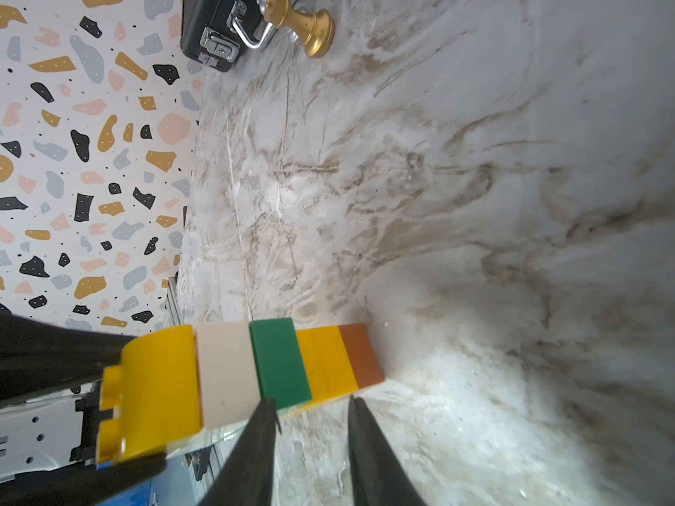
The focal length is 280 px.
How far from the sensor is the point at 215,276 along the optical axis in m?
0.38

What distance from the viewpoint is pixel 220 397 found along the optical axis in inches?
3.45

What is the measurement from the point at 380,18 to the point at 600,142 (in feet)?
0.45

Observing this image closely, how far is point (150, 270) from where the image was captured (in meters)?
0.61

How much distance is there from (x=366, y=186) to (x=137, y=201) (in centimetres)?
58.0

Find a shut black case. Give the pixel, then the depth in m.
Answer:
[211,31], 0.303 m

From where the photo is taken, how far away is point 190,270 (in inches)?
19.50

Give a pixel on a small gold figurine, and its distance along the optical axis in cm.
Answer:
(304, 25), 19.6 cm

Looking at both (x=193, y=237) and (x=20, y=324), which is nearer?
(x=20, y=324)

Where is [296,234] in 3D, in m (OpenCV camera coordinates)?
(-0.034, -0.014, 0.228)

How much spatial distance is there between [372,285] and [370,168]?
0.214 ft

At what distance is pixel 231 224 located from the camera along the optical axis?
34.2cm

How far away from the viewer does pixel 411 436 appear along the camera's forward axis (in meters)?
0.14

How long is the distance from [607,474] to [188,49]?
1.492 feet

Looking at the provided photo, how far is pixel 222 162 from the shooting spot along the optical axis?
0.38 m

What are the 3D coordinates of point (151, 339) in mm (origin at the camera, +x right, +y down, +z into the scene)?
(-60, 26, 87)

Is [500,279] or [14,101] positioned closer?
[500,279]

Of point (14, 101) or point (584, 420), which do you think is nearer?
point (584, 420)

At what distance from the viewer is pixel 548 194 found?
0.349 feet
